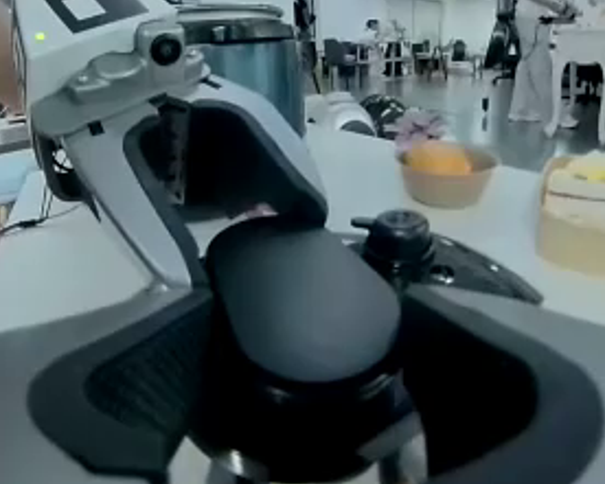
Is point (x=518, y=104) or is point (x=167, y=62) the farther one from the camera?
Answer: Point (x=518, y=104).
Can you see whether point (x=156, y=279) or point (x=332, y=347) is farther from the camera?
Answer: Point (x=156, y=279).
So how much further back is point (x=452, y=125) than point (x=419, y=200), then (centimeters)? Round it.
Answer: 205 cm.
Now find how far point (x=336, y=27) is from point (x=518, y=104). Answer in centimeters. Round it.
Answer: 516 cm.
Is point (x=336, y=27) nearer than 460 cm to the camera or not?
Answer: No.
